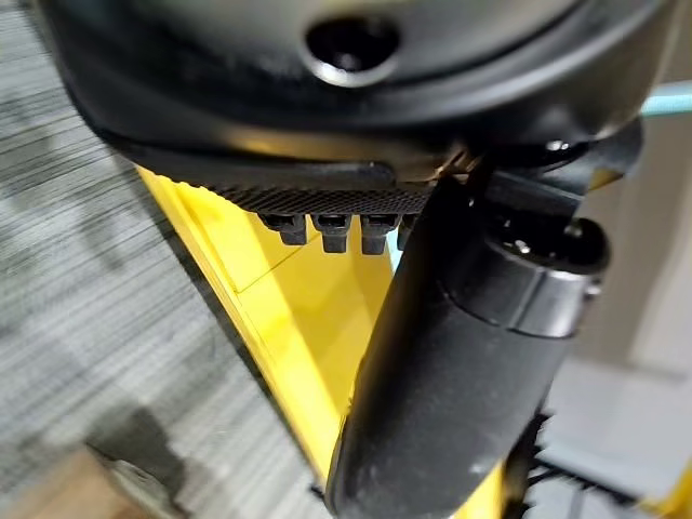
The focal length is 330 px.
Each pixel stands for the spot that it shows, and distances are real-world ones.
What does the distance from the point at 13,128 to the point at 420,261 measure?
2.198 feet

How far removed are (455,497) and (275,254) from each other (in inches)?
22.27

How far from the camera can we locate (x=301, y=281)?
67.4 centimetres

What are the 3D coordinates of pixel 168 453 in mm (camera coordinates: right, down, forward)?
(-414, 388, 702)

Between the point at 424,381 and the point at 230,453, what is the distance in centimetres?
94.9

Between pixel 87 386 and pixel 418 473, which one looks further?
pixel 87 386

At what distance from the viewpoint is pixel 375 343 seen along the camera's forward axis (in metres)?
0.08

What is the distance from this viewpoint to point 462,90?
4.5cm

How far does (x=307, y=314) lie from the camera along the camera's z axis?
2.312ft

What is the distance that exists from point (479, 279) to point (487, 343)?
1.4 cm

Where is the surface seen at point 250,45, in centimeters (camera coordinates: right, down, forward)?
(-1.5, -3.0, 4.3)

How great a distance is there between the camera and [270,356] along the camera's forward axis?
64.0cm

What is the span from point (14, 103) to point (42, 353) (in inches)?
14.69

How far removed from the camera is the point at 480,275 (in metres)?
0.06

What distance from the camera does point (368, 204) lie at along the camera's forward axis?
0.344 feet

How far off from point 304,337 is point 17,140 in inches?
21.86

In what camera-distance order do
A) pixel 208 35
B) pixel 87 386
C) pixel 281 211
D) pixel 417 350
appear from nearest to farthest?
pixel 208 35
pixel 417 350
pixel 281 211
pixel 87 386

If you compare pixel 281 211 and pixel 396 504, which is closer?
pixel 396 504

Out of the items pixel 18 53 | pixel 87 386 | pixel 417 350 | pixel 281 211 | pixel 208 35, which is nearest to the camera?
pixel 208 35

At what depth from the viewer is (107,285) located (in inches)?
22.55

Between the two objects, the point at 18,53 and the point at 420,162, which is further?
the point at 18,53

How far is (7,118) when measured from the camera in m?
0.45

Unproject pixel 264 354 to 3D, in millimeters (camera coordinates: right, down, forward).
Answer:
(-186, 157, 627)
